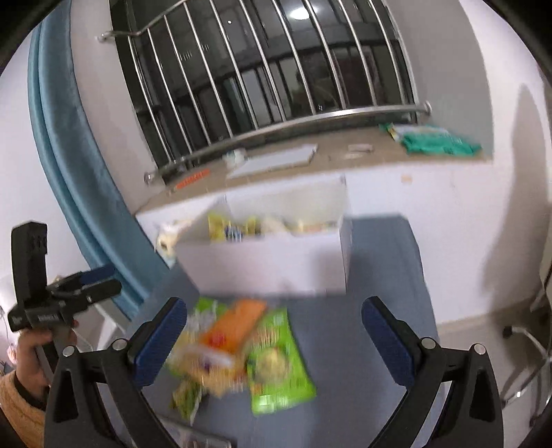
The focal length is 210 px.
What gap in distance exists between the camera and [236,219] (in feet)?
1.703

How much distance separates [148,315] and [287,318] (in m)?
0.310

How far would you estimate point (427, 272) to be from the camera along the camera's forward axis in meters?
0.499

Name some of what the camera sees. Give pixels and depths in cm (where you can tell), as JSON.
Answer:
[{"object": "white box", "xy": [272, 261], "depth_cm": 29.5}, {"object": "orange packet", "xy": [238, 326], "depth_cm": 26.9}, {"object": "blue curtain", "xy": [79, 179]}]

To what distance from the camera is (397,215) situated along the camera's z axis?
0.427 metres

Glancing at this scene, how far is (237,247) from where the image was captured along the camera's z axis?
295mm

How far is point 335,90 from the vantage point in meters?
0.658

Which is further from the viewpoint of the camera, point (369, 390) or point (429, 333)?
point (429, 333)

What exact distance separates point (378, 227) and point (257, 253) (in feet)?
0.910

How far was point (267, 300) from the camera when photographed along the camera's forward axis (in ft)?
1.124

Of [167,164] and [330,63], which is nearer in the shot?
[330,63]

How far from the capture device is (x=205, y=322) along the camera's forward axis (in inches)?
12.50

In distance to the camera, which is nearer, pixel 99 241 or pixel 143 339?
pixel 143 339

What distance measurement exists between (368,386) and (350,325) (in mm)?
93

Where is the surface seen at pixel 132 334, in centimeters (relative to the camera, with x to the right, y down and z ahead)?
(-29.4, 20.3, 34.4)

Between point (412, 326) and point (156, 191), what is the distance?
3.410ft

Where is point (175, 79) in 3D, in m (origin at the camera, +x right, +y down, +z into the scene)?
(-0.480, -0.783, 0.753)

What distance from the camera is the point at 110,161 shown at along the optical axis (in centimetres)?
62.5
